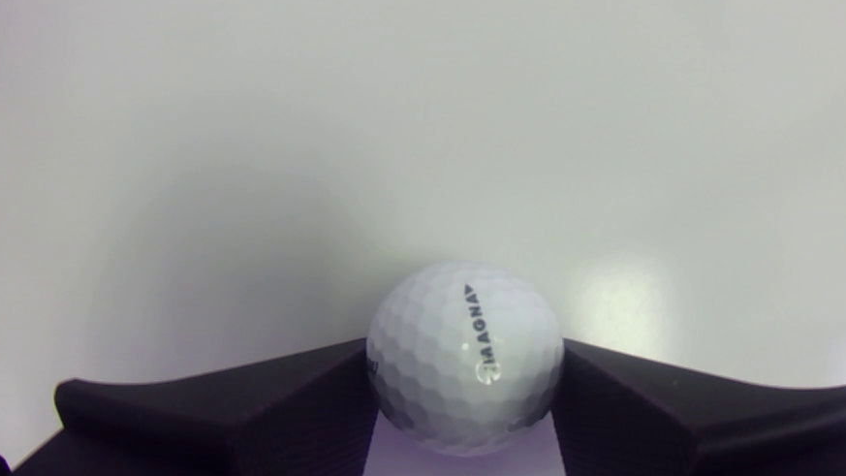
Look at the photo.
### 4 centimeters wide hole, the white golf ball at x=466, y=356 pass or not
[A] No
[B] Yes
A

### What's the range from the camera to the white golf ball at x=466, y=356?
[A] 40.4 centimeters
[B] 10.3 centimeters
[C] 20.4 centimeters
B

